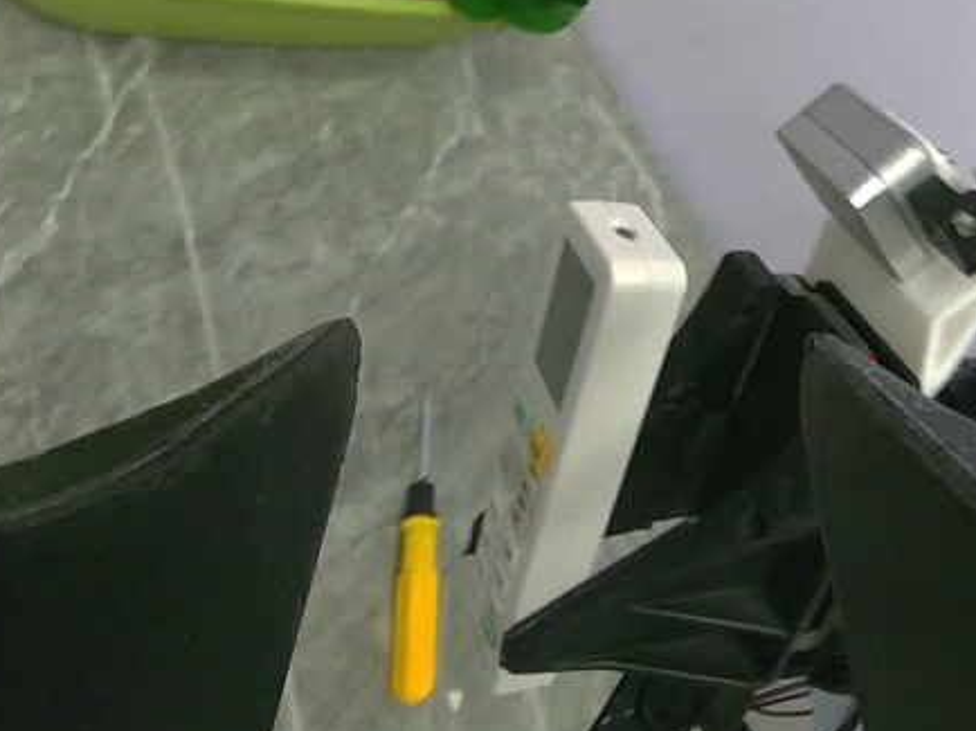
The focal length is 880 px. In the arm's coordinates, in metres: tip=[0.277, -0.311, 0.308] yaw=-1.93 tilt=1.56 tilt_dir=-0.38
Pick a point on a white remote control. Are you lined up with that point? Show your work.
White remote control: pixel (619, 284)
Going straight down, the gripper lands at: (31, 643)
Offset right in the image ≈ 0.021 m
Offset up in the image ≈ 0.030 m
Image right, in the arm's axes = (cos(yaw), sin(yaw)) = (cos(-1.93), sin(-1.93)) = (-0.352, -0.936)
Image up, in the arm's axes = (-sin(yaw), cos(yaw)) = (0.936, -0.352)
Move = offset right × image right + offset up × image up = 0.021 × (-0.352, -0.936) + 0.030 × (0.936, -0.352) = (0.021, -0.030) m
Target = tip + move = (0.277, -0.311) + (0.021, -0.030) = (0.298, -0.341) m
Distance to move = √(0.021² + (-0.030)²) = 0.037 m
Lined up (within 0.02 m)? 0.037 ≥ 0.02, so no
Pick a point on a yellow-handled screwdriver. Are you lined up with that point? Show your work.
Yellow-handled screwdriver: pixel (419, 576)
Going straight down, the gripper lands at: (31, 643)
Offset right in the image ≈ 0.147 m
Offset up in the image ≈ 0.054 m
Image right, in the arm's axes = (cos(yaw), sin(yaw)) = (cos(-1.93), sin(-1.93)) = (-0.352, -0.936)
Image up, in the arm's axes = (-sin(yaw), cos(yaw)) = (0.936, -0.352)
Move = offset right × image right + offset up × image up = 0.147 × (-0.352, -0.936) + 0.054 × (0.936, -0.352) = (-0.001, -0.157) m
Target = tip + move = (0.277, -0.311) + (-0.001, -0.157) = (0.276, -0.468) m
Distance to move = √((-0.001)² + (-0.157)²) = 0.157 m
Lined up (within 0.02 m)? 0.157 ≥ 0.02, so no
